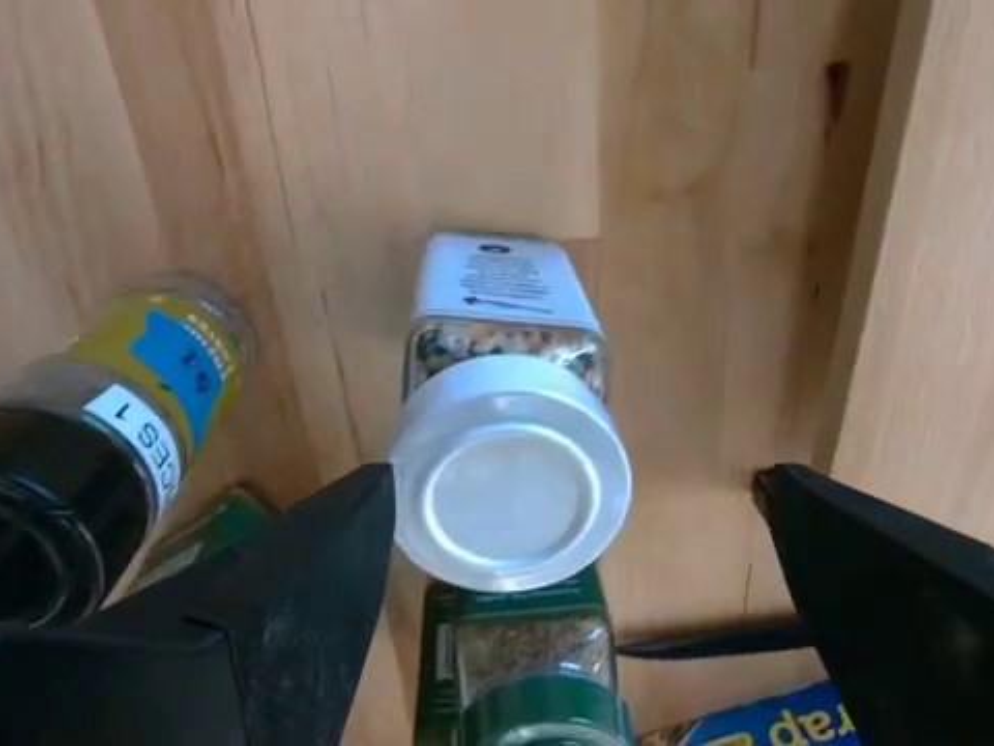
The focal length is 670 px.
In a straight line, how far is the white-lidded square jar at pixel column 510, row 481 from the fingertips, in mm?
14mm
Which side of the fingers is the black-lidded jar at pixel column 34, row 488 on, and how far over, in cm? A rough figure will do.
10cm left
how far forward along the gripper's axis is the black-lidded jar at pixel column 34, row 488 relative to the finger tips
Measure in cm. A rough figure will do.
1cm
